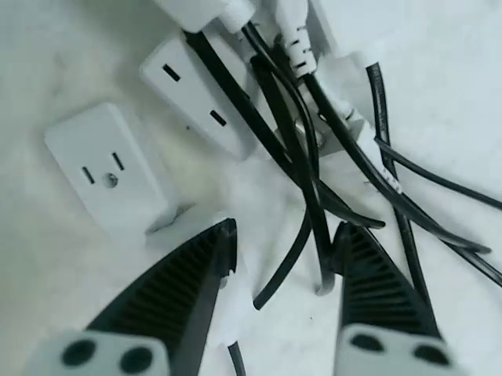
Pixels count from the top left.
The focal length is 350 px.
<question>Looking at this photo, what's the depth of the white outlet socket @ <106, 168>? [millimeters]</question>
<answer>127 millimeters or so.</answer>
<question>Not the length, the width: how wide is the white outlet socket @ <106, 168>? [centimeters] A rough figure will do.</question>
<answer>I'd estimate 3 centimeters.</answer>
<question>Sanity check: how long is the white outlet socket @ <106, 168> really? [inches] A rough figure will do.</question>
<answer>Around 2 inches long.</answer>
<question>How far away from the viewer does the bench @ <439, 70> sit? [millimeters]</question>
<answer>Close to 145 millimeters.</answer>
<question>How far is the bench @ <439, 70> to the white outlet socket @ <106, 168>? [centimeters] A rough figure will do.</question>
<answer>roughly 14 centimeters</answer>
